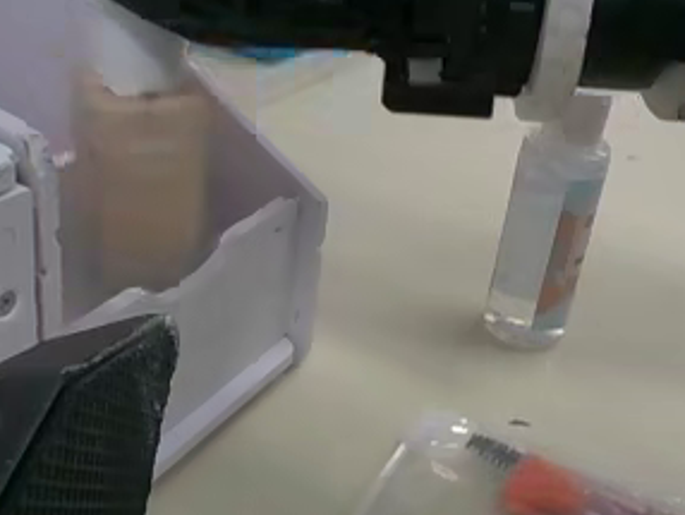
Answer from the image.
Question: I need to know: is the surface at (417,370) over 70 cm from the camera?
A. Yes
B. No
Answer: B.

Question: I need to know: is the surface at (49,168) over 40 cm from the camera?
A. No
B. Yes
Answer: A.

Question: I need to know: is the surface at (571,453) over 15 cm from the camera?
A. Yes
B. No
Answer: A.

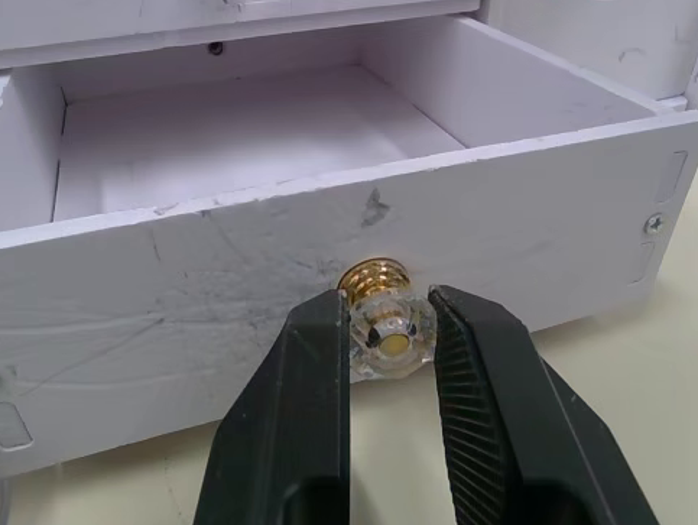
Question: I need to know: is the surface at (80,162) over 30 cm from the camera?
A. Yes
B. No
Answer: B.

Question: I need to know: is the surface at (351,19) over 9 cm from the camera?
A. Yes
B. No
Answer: A.

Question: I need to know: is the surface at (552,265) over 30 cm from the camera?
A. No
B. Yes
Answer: A.

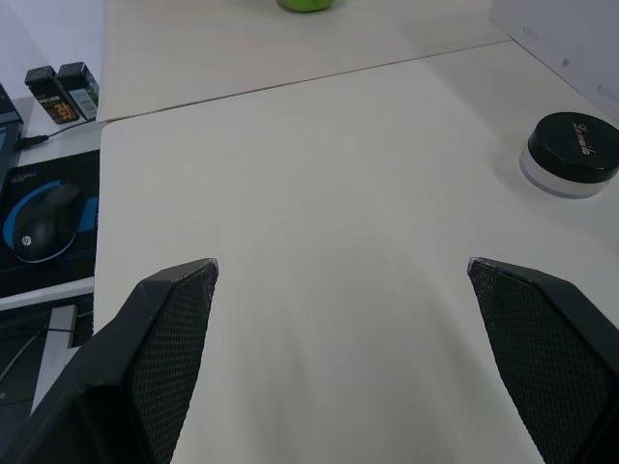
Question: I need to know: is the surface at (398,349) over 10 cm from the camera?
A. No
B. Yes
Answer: B.

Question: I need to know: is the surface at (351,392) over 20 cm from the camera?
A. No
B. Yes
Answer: A.

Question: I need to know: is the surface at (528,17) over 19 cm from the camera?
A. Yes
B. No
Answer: A.

